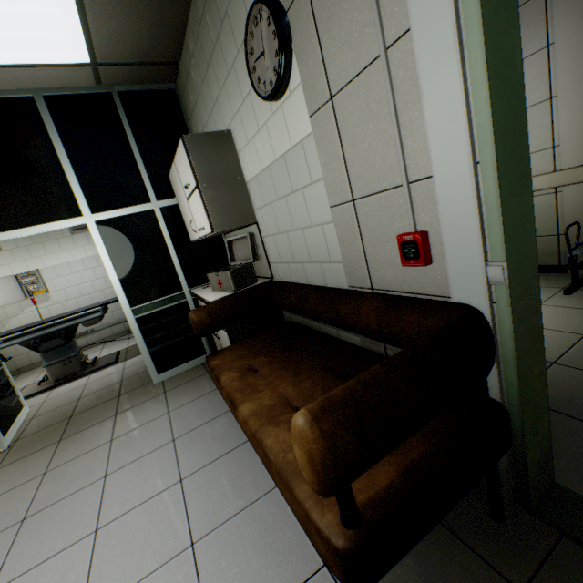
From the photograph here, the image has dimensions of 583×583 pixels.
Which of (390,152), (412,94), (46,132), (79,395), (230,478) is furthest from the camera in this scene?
(79,395)

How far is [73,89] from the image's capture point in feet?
9.75

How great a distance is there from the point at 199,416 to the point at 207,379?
71cm

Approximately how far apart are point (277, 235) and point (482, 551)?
2157 millimetres

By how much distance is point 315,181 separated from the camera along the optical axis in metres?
1.74

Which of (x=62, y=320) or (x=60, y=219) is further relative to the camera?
(x=62, y=320)

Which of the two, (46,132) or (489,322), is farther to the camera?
(46,132)

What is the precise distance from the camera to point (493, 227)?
0.98 meters

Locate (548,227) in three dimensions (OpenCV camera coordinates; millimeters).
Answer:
(3047, -760, 3451)

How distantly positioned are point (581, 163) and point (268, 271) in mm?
3428

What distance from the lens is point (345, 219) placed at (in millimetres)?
1617

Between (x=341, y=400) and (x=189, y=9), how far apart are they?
3.24m

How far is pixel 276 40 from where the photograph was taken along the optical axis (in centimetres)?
153

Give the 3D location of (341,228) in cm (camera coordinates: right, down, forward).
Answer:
(29, -36, 168)

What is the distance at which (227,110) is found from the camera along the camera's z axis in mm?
2459

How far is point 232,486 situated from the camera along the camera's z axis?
1.77 metres

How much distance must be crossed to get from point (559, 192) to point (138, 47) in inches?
181

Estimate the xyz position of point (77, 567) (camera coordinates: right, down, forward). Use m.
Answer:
(-1.13, 1.46, 1.54)

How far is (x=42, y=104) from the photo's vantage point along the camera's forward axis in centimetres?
287

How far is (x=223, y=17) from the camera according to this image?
2.01 meters

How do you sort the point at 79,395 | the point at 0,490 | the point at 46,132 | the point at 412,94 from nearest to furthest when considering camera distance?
the point at 412,94 < the point at 0,490 < the point at 46,132 < the point at 79,395

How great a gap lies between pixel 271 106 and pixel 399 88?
1.04 metres

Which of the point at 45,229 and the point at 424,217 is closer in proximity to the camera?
the point at 424,217
